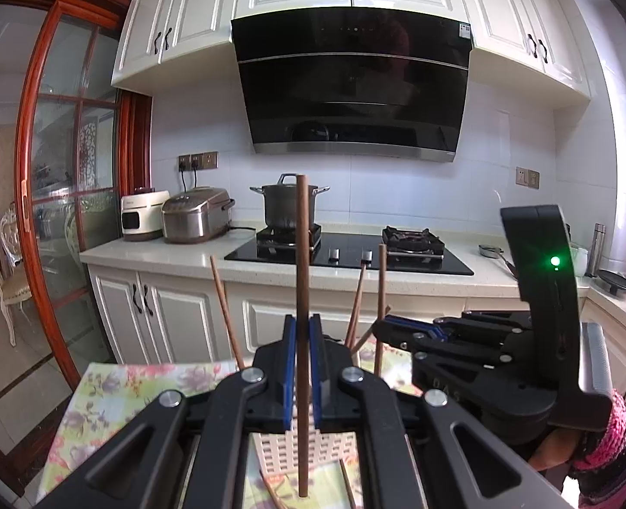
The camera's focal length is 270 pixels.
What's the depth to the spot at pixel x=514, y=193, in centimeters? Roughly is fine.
109 cm
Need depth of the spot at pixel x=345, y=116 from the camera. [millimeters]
977 mm
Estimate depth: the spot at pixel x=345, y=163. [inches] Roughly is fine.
47 in
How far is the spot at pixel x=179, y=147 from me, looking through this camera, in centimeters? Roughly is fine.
128 cm
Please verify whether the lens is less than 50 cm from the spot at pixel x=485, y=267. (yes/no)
no
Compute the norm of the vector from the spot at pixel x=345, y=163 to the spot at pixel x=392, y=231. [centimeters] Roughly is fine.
42 cm
